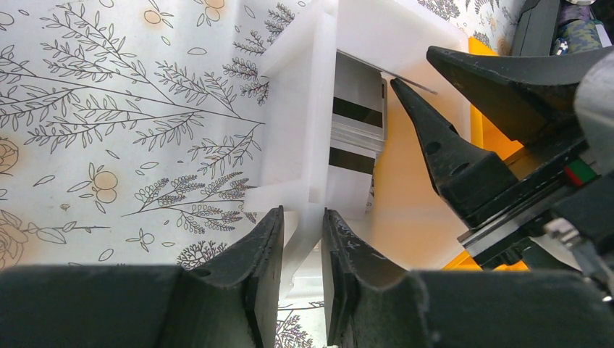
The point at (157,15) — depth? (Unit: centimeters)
18.0 centimeters.

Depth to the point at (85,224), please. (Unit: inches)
6.0 inches.

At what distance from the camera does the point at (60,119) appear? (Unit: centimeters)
15.1 centimeters.

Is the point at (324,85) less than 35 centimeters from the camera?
Yes.

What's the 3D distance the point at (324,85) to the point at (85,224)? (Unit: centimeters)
13.4 centimeters.

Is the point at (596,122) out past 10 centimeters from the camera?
No.

